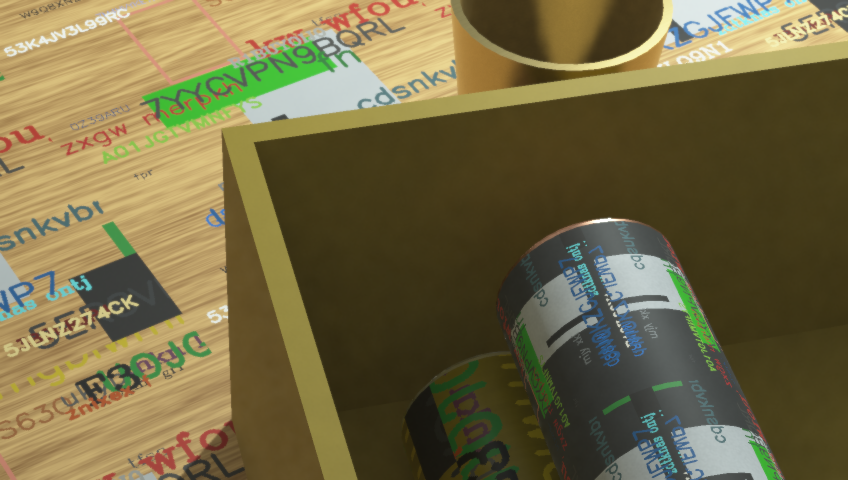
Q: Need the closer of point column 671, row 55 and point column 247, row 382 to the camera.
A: In the depth comparison of point column 671, row 55 and point column 247, row 382, the closer one is point column 247, row 382.
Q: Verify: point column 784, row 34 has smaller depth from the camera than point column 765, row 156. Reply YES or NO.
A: NO
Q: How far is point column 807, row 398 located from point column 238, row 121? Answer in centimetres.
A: The vector from point column 807, row 398 to point column 238, row 121 has a length of 23 centimeters.
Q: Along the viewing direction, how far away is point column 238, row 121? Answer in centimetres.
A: The picture puts point column 238, row 121 at a depth of 74 centimeters.
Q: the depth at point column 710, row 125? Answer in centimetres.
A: Measured from the camera, point column 710, row 125 is 59 centimeters away.
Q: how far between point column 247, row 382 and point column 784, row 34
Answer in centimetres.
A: From point column 247, row 382 to point column 784, row 34 it is 30 centimeters.
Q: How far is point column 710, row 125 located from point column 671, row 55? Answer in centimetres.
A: From point column 710, row 125 to point column 671, row 55 it is 19 centimeters.
